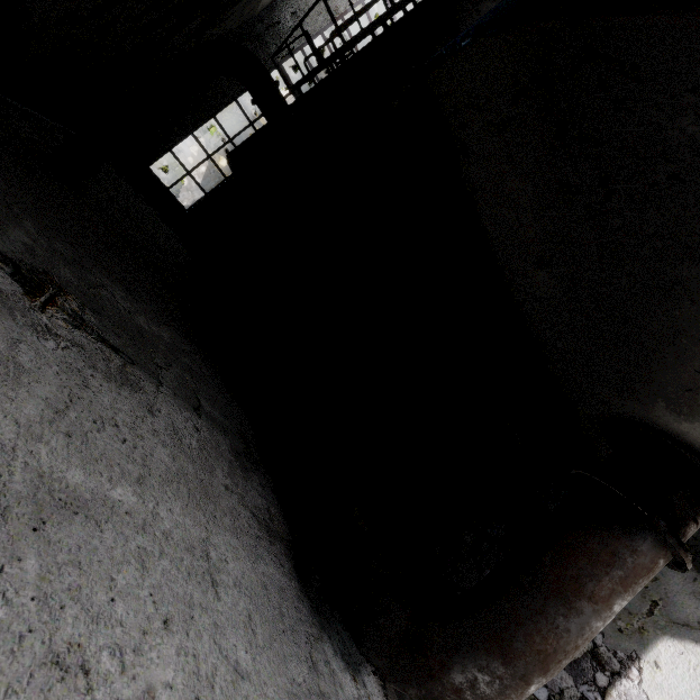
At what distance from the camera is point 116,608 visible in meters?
1.63

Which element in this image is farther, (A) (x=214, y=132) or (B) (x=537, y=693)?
(A) (x=214, y=132)

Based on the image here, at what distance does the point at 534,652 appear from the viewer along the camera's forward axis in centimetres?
206

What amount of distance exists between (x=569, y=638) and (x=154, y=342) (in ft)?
15.5

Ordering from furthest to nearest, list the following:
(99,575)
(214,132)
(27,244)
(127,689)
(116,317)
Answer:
(214,132) → (116,317) → (27,244) → (99,575) → (127,689)

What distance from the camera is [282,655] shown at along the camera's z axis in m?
2.32

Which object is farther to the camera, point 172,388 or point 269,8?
point 269,8

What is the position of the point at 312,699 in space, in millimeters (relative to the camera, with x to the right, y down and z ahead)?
(-238, 2195, 2266)

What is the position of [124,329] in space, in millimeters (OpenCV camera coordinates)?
(-2491, -220, 3941)

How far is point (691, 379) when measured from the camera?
1.76 metres

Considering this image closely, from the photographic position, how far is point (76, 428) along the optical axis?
224 cm

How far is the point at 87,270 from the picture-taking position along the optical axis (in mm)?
4289

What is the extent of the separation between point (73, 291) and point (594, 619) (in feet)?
16.1

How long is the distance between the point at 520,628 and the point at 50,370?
133 inches

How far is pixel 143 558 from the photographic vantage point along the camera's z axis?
6.40 feet

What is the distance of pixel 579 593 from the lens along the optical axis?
2.10 meters

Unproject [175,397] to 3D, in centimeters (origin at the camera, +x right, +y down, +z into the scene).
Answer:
(-185, 50, 380)

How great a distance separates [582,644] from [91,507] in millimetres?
2865

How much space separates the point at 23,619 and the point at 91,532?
1.68 ft

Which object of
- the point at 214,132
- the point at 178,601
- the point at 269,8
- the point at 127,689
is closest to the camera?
the point at 127,689

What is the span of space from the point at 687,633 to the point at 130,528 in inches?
149

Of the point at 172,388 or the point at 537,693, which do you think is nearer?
the point at 537,693

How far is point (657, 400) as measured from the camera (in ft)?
6.79
